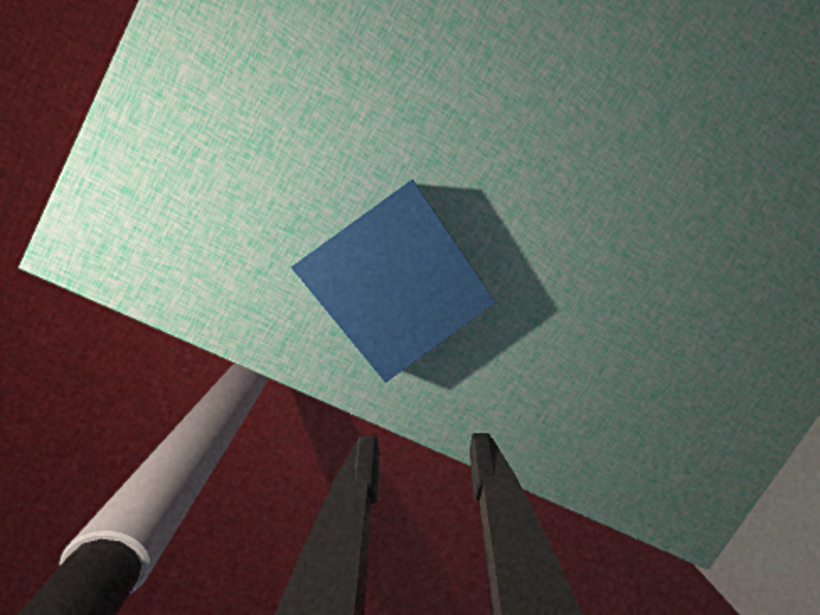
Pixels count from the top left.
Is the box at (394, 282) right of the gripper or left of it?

Left

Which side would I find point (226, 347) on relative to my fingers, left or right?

Left

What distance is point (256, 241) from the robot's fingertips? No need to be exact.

35 centimeters

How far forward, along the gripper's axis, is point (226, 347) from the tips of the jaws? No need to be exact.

22 centimeters

